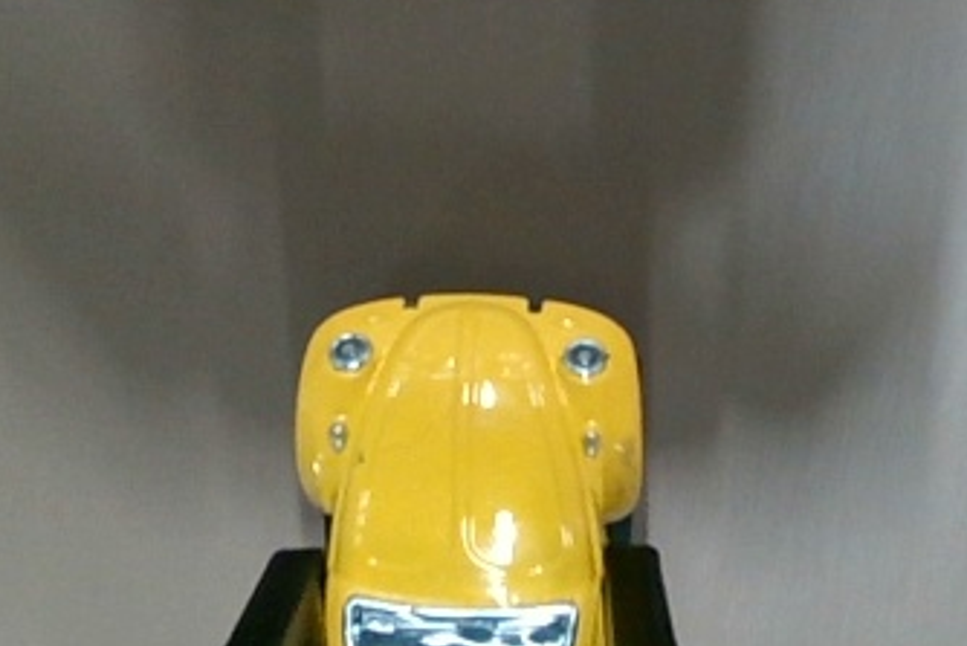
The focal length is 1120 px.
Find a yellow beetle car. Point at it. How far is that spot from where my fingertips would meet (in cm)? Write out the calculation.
Where the fingertips would meet: at (466, 600), depth ~ 16.4 cm
Yellow beetle car: at (464, 421), depth ~ 14.2 cm
Forward = object depth - fingertip depth = 14.2 - 16.4 = -2.2 cm
Right of the fingertips ~ 0.1 cm
Down from the fingertips ~ -3.1 cm
Total distance = sqrt(forward**2 + right**2 + down**2) = sqrt((-2.2)**2 + 0.1**2 + (-3.1)**2) = 3.8 cm
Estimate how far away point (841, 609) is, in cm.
17.0
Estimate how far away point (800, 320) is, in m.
0.16
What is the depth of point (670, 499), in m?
0.17
